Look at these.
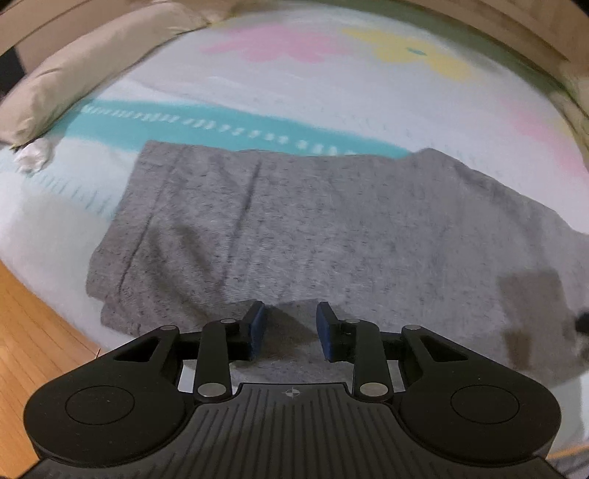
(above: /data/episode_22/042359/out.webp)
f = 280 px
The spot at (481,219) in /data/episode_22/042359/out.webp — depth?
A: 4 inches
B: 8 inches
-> B: 8 inches
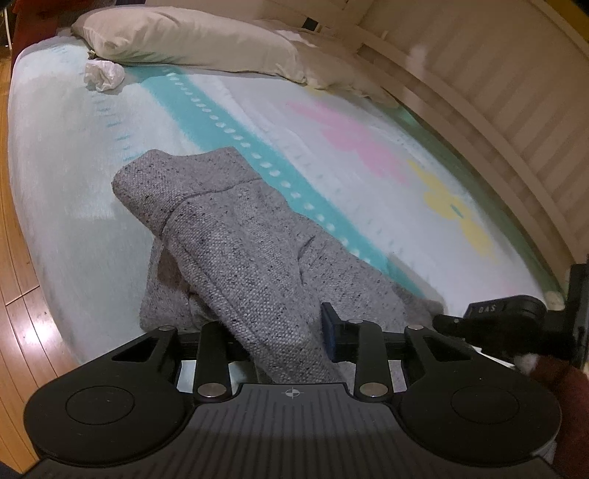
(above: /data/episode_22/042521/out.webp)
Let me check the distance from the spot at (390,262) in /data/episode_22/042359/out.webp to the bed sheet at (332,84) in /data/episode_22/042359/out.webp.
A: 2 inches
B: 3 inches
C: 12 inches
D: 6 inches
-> C: 12 inches
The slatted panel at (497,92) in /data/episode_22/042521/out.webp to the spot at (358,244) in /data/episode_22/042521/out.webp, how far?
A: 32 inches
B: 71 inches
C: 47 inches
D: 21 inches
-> C: 47 inches
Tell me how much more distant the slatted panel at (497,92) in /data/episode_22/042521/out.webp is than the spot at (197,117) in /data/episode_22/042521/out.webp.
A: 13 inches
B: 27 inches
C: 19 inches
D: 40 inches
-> C: 19 inches
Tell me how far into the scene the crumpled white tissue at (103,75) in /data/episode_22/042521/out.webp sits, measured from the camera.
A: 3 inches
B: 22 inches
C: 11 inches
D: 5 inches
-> C: 11 inches
